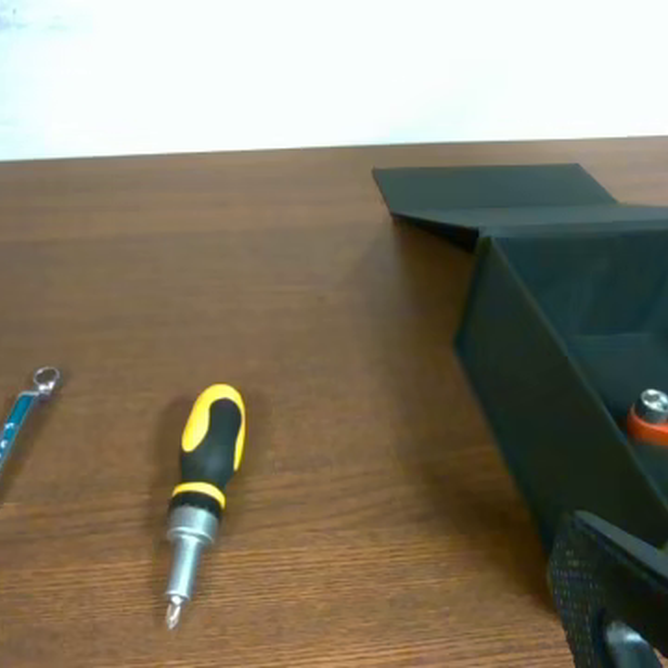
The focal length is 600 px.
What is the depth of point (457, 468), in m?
0.307
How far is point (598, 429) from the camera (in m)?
0.233
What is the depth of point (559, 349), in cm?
26.1
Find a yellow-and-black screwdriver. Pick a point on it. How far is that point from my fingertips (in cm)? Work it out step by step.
Where the fingertips would meet: pixel (265, 548), depth ≈ 9.5 cm
Yellow-and-black screwdriver: pixel (216, 429), depth ≈ 28.8 cm
Ahead = object depth - fingertip depth = 28.8 - 9.5 = 19.3 cm
Right of the fingertips ≈ -2.6 cm
Down from the fingertips ≈ 1.1 cm
Distance = √(ahead² + right² + down²) = √(19.3² + (-2.6)² + 1.1²) = 19.5 cm
